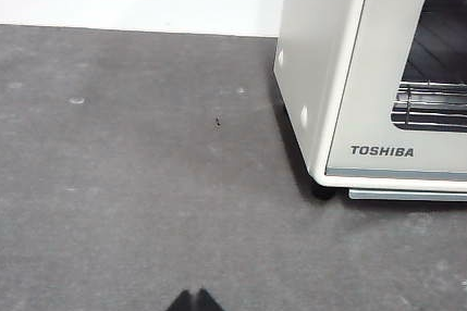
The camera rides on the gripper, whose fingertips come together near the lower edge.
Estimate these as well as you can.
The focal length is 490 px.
Question: Where is the cream-white TOSHIBA oven located at column 406, row 61 vertically relative to where my hand is pointing, in the wrist camera image? No need to be exact.
Answer: Go 37 mm up.

Question: lateral offset of the cream-white TOSHIBA oven located at column 406, row 61 from the gripper fingers? No need to be exact.
Answer: 123 mm right to line up with the cream-white TOSHIBA oven located at column 406, row 61.

Question: What forward advance puts the fingertips level with the cream-white TOSHIBA oven located at column 406, row 61? No need to be exact.
Answer: 194 mm ahead.

